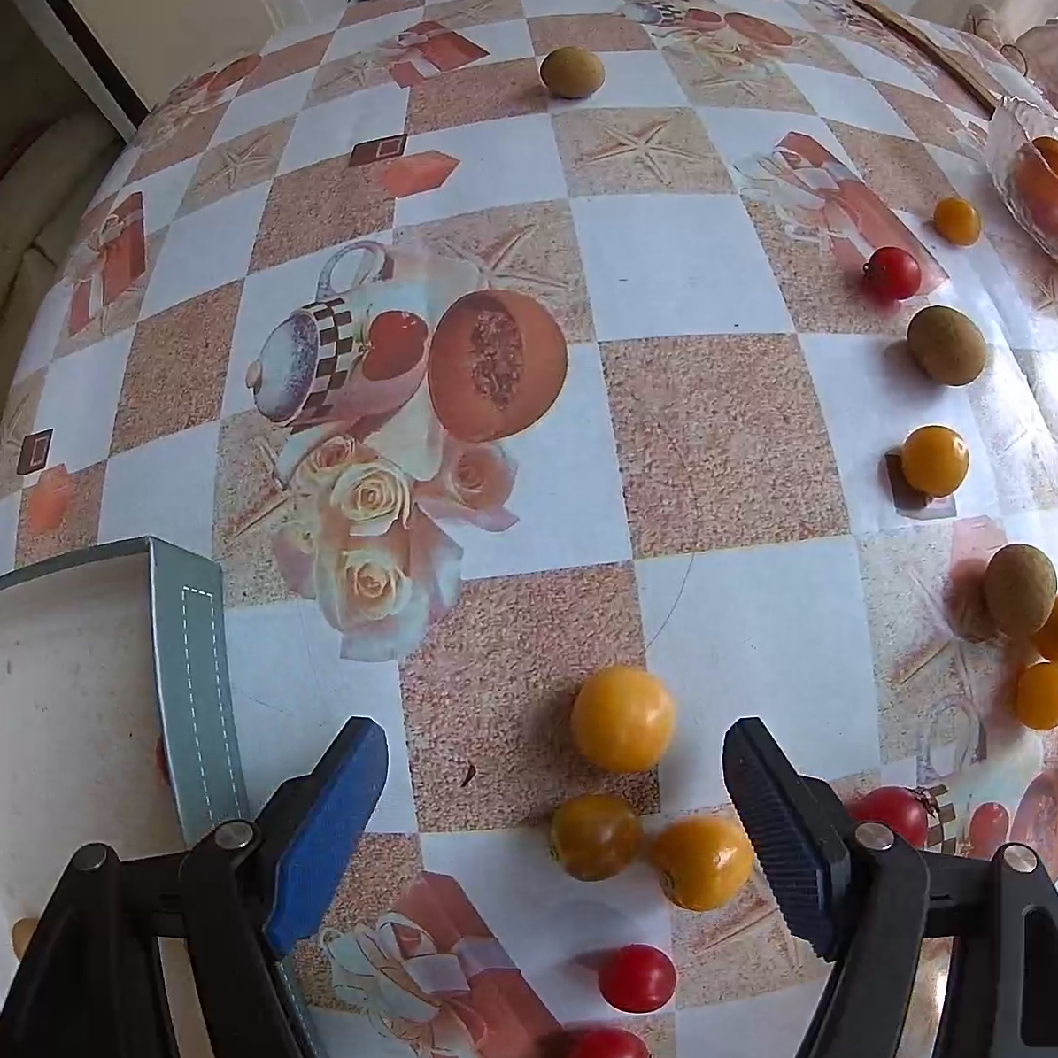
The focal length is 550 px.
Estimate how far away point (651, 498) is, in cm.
14.3
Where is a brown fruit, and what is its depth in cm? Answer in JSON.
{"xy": [1018, 584], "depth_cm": 11.3}
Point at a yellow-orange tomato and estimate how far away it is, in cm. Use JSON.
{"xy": [625, 712], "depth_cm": 11.6}
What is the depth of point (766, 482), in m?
0.141
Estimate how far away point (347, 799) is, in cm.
8.9
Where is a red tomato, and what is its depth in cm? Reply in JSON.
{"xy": [635, 980], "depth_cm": 10.9}
